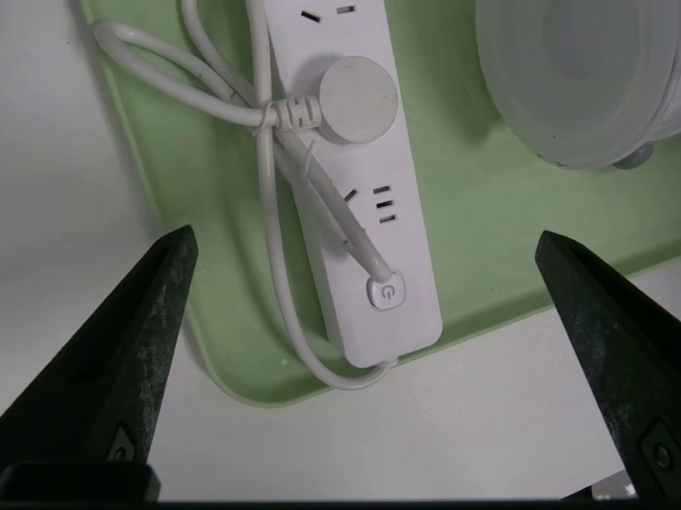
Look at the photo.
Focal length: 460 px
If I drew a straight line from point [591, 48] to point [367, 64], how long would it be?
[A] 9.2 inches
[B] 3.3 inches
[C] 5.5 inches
B
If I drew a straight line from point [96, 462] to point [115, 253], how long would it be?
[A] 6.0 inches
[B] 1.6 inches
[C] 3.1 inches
A
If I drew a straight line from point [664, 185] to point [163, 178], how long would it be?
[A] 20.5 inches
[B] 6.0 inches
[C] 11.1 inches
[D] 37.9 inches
C
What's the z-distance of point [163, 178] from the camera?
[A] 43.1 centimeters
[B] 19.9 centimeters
B
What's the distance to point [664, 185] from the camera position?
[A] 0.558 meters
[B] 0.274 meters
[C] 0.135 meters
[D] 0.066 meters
B
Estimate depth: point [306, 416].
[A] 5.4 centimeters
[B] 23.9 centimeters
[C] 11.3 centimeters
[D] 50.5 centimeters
B
